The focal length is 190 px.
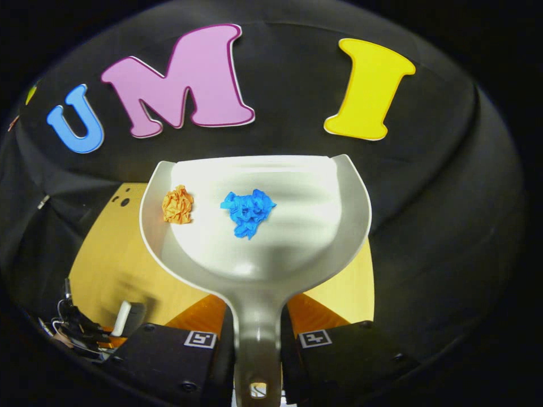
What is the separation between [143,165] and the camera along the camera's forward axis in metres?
0.44

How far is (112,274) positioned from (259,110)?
2.033 feet

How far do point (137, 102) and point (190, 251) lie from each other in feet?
1.18

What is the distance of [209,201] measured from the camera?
0.16 m

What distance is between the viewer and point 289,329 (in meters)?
0.07

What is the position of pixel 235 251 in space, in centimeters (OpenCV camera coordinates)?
(-3.0, 4.6, 14.3)

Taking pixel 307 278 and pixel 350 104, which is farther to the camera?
pixel 350 104

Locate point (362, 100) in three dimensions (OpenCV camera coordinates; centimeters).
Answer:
(16.0, -19.7, 23.1)

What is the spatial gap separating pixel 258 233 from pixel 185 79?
303 millimetres

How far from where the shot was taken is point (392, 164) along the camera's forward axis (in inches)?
14.09

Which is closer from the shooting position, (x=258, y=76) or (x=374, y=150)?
(x=258, y=76)

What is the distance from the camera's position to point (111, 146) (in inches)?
13.37

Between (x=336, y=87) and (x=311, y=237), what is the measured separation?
261 millimetres

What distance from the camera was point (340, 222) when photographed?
0.508ft

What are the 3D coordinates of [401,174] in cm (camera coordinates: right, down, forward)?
(34.3, -8.8, 37.8)

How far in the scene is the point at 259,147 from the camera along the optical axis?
1.212ft

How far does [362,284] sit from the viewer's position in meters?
0.39

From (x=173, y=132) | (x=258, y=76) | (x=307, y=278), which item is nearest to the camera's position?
(x=307, y=278)

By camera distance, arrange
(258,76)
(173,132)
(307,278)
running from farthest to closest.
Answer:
(173,132)
(258,76)
(307,278)

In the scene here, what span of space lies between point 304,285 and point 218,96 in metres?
0.33

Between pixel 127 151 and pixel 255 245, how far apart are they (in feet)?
1.63

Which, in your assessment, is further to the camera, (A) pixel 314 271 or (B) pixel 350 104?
(B) pixel 350 104

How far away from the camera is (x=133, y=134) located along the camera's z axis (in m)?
0.32
